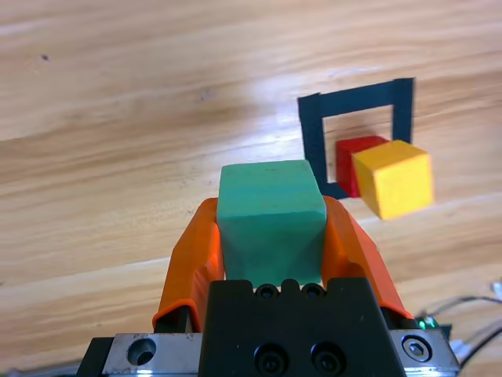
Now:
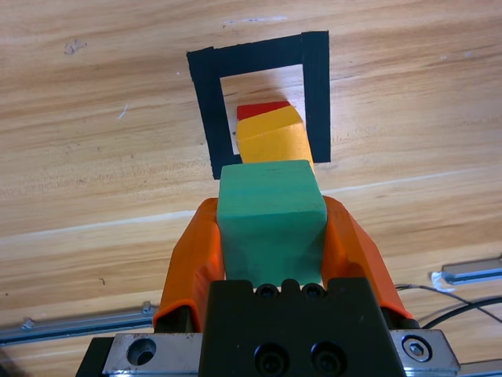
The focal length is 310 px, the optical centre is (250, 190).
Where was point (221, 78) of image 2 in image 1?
[323, 118]
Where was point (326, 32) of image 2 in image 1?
[413, 78]
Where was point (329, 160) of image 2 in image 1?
hidden
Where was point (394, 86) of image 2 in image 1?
[465, 120]
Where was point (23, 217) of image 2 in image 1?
[130, 247]
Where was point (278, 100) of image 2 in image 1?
[369, 135]
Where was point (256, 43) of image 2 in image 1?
[356, 89]
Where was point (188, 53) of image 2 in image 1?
[299, 98]
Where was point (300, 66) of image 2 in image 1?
[390, 106]
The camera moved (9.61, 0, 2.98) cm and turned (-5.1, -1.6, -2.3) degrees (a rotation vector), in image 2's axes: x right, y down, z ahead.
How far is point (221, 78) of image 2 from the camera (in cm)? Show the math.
In image 1: (323, 118)
Lens distortion: small
Without the rotation = (323, 118) rotated by (5.1, 1.6, 2.3) degrees = (338, 91)
Disparity in x = 338 - 221 = 117 px
Pixels from centre = 338 - 250 = 88 px
Depth = (focal length · move right - pixels from centre · move ahead) / disparity = (310 · 9.61 - 88 · 2.98) / 117 = (2979.1 - 262.24) / 117 = 2716.86 / 117 = 23.2 cm
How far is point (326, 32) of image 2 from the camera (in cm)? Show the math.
In image 1: (413, 78)
Lens distortion: small
Without the rotation = (413, 78) rotated by (5.1, 1.6, 2.3) degrees = (436, 51)
Disparity in x = 436 - 326 = 110 px
Pixels from centre = 436 - 250 = 186 px
Depth = (focal length · move right - pixels from centre · move ahead) / disparity = (310 · 9.61 - 186 · 2.98) / 110 = (2979.1 - 554.28) / 110 = 2424.82 / 110 = 22.0 cm
